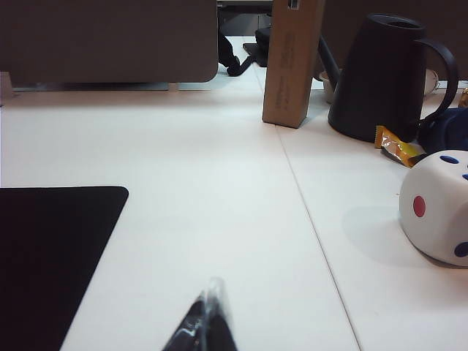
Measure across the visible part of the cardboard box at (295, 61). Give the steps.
True size ~ 7.2 cm
Edge pixels: (268, 57), (313, 64)
Size in the image = sqrt((313 - 268)**2 + (64 - 57)**2) = 46 px
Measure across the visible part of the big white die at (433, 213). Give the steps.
True size ~ 9.2 cm
Edge pixels: (433, 154), (433, 257)
Size in the image = 257 - 154 = 103 px
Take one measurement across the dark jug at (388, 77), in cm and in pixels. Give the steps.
True size ~ 16.3 cm
Edge pixels: (388, 15), (388, 128)
Size in the image = 128 - 15 = 113 px
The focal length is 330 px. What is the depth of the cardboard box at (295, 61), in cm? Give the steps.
Depth = focal length * true size / size in the image = 330 * 7.2 / 46 = 51.7 cm
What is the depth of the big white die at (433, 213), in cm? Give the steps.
Depth = focal length * true size / size in the image = 330 * 9.2 / 103 = 29.5 cm
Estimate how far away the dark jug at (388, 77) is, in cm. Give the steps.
Depth = focal length * true size / size in the image = 330 * 16.3 / 113 = 47.6 cm
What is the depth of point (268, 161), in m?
0.466
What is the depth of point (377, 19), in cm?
48.7
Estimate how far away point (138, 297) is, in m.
0.268
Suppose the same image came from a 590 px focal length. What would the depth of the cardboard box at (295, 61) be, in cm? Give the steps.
Depth = focal length * true size / size in the image = 590 * 7.2 / 46 = 92.3 cm
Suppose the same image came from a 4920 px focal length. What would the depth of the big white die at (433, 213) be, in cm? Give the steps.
Depth = focal length * true size / size in the image = 4920 * 9.2 / 103 = 439.5 cm
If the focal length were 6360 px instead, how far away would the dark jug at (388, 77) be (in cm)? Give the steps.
Depth = focal length * true size / size in the image = 6360 * 16.3 / 113 = 917.4 cm
